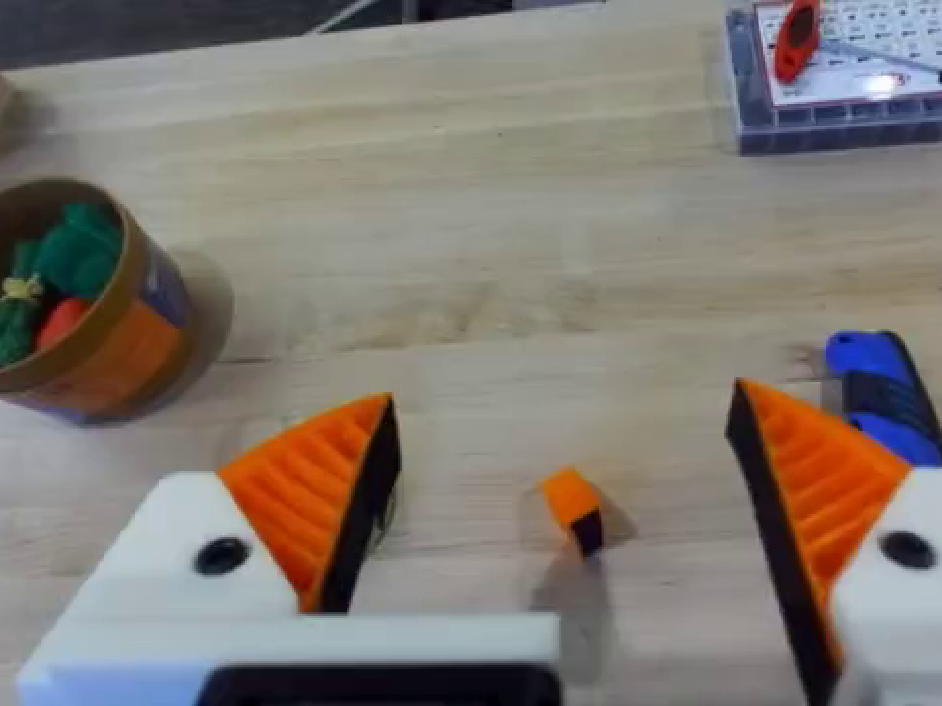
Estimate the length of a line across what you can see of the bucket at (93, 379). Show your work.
Real size ≈ 14.4 cm
Edges: (54, 181), (54, 412)
Size in the image = 412 − 181 = 231 px
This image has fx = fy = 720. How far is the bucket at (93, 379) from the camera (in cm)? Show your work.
Distance = focal length × real size ÷ size in the image = 720 × 14.4 ÷ 231 = 44.9 cm
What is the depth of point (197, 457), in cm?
45.7
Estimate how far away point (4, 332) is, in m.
0.422
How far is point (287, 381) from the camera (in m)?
0.473
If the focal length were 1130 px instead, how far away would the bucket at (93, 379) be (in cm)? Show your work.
Distance = focal length × real size ÷ size in the image = 1130 × 14.4 ÷ 231 = 70.4 cm
